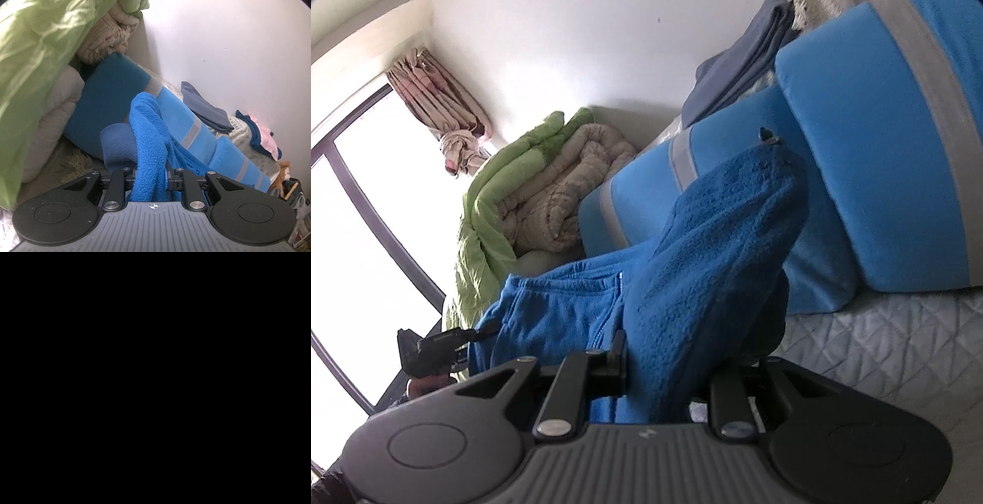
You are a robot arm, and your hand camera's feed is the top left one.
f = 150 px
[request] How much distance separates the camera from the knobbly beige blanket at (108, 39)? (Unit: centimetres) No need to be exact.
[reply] 29 centimetres
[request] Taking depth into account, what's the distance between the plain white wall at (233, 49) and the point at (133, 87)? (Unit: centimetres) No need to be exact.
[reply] 60 centimetres
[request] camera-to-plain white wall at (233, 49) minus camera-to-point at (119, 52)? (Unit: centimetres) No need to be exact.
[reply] 18 centimetres
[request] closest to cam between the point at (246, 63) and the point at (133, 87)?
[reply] The point at (133, 87)
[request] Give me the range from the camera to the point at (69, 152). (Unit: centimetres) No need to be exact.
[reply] 37 centimetres
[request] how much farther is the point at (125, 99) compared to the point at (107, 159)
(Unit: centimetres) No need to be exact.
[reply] 25 centimetres
